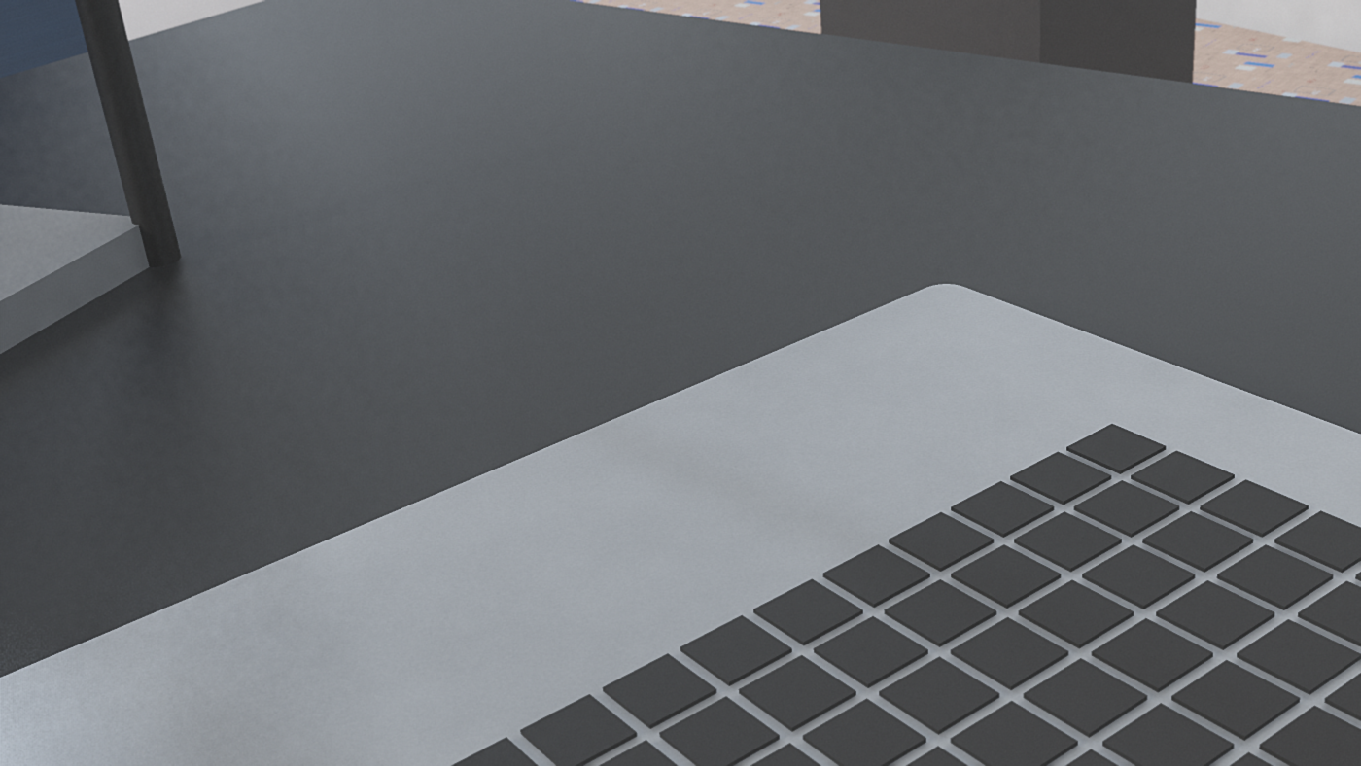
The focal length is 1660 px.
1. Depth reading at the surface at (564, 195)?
Looks like 61.7 cm.
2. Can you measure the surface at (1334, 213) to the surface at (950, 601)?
They're about 26.8 cm apart.
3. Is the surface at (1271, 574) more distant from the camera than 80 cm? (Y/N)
N.
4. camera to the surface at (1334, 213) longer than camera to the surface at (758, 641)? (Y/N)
Y.
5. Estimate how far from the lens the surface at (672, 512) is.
Roughly 38.4 cm from the viewpoint.
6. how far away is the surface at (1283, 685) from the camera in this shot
30.8 cm, roughly.
